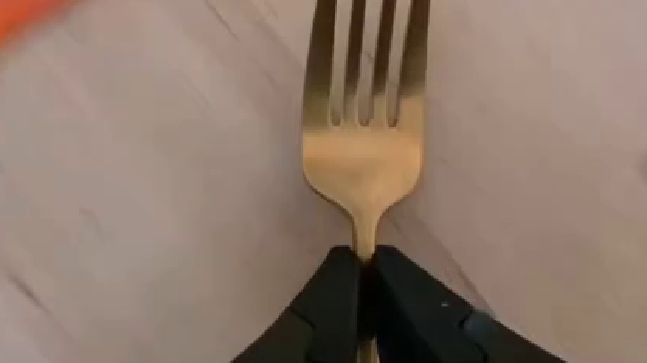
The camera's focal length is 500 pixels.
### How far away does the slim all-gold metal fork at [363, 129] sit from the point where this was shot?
11.0 cm

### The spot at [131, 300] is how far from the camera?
11.8 cm

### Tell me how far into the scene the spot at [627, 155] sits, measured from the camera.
11.3 cm

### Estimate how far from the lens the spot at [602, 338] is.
11.2 cm

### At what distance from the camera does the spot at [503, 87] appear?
11.6 cm

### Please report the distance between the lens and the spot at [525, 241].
11.4 cm

